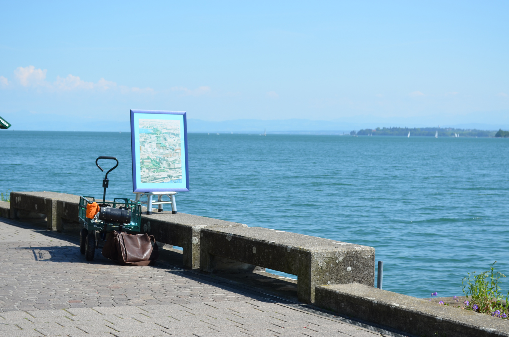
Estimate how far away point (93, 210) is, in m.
8.85
